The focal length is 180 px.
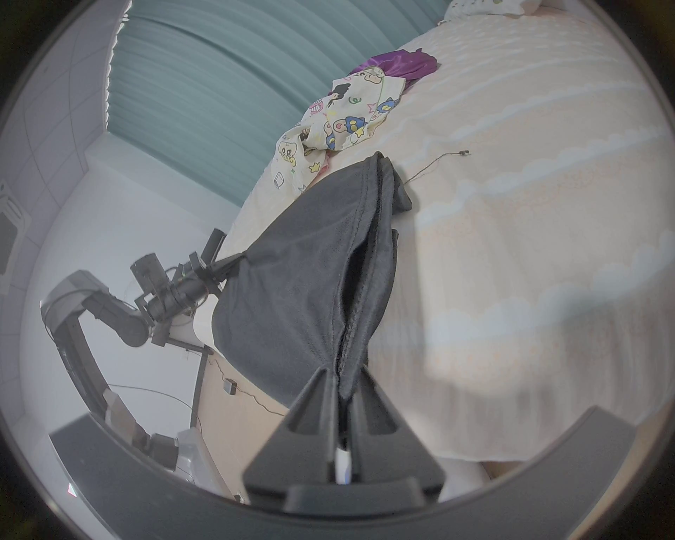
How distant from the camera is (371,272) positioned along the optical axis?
0.355 feet

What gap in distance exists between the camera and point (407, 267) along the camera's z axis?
11.0 cm

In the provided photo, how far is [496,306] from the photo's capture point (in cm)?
6.7

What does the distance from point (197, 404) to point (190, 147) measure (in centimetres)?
322.2

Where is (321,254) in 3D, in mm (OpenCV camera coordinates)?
(-13, -13, 149)

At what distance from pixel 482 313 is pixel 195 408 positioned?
3109 millimetres

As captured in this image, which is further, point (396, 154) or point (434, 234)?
point (396, 154)

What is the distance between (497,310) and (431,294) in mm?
35

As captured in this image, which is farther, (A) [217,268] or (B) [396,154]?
(A) [217,268]

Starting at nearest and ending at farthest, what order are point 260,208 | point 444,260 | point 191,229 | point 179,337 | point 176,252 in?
1. point 444,260
2. point 260,208
3. point 179,337
4. point 176,252
5. point 191,229

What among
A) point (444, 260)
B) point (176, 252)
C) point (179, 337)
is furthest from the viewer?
point (176, 252)

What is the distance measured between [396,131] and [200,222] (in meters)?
2.69

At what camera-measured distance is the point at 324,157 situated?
0.947ft

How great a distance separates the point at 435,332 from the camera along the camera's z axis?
8.3cm

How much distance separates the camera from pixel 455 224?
0.10m

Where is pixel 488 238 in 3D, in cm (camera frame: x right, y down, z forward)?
(8.1, -1.7, 8.0)

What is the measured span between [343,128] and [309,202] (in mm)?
190

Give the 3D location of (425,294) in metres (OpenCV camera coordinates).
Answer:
(0.050, 0.013, 0.095)

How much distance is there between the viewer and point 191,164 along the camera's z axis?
171.5 cm

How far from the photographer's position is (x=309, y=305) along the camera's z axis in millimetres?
136

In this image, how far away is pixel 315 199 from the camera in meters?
0.18

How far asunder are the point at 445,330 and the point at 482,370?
26 millimetres

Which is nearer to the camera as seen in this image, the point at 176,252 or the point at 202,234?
the point at 176,252
